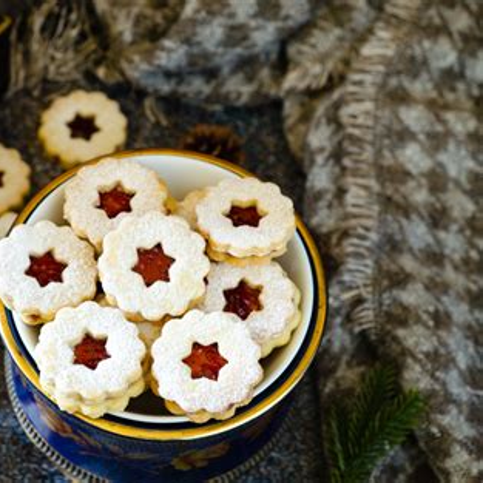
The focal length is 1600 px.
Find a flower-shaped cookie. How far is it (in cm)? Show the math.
Location: (91, 360)
Edges: (62, 309), (118, 409)
Size in pixels = √((118 - 62)² + (409 - 309)²) = 115 px
Real size ≈ 5.3 cm
Depth = focal length × real size / size in pixels = 1600 × 5.3 / 115 = 73.7 cm
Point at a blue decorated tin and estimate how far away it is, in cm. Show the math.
Location: (147, 418)
Edges: (79, 477), (298, 221)
Size in pixels = √((298 - 79)² + (477 - 221)²) = 337 px
Real size ≈ 16.3 cm
Depth = focal length × real size / size in pixels = 1600 × 16.3 / 337 = 77.4 cm
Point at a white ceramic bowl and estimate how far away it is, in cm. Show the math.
Location: (181, 184)
Edges: (54, 181), (320, 329)
Size in pixels = √((320 - 54)² + (329 - 181)²) = 304 px
Real size ≈ 15.4 cm
Depth = focal length × real size / size in pixels = 1600 × 15.4 / 304 = 81.1 cm
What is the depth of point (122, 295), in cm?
75.0
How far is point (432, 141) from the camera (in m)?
0.91
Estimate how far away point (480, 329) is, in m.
0.86
